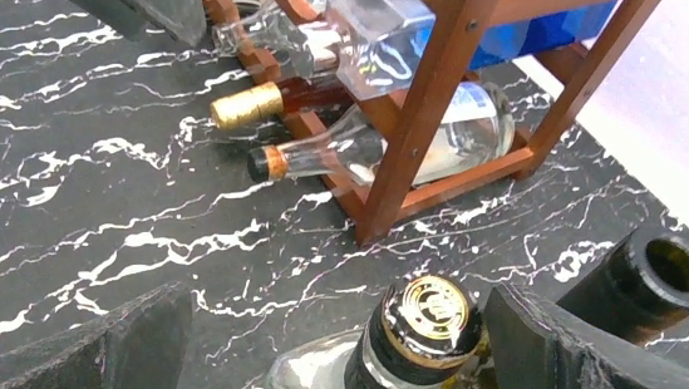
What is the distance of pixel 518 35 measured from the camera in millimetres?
448

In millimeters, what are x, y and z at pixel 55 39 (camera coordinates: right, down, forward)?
(-294, -157, 577)

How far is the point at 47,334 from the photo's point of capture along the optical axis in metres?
0.391

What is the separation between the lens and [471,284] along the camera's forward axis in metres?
0.488

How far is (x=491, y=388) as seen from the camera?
21.8cm

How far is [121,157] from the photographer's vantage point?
0.501 meters

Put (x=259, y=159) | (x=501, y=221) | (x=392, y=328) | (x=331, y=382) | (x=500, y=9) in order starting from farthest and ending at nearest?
1. (x=501, y=221)
2. (x=259, y=159)
3. (x=500, y=9)
4. (x=331, y=382)
5. (x=392, y=328)

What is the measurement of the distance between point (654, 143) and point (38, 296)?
644mm

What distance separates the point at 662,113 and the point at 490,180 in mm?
242

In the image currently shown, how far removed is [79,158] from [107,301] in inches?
5.75

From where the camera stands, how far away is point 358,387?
16.9 cm

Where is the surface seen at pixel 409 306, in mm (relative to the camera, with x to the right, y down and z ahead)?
(17, 30, 142)

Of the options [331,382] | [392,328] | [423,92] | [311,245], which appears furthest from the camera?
[311,245]

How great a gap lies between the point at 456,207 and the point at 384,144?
0.113m

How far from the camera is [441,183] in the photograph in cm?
50.3

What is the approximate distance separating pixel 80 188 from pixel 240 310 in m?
0.176

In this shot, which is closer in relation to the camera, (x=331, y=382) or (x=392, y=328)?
(x=392, y=328)

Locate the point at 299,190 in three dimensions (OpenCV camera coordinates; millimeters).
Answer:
(-42, -3, 517)

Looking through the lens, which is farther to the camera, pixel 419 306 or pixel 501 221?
pixel 501 221

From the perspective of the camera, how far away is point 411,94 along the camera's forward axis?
1.180 ft

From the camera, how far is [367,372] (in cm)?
15.8

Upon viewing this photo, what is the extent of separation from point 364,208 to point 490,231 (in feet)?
0.486
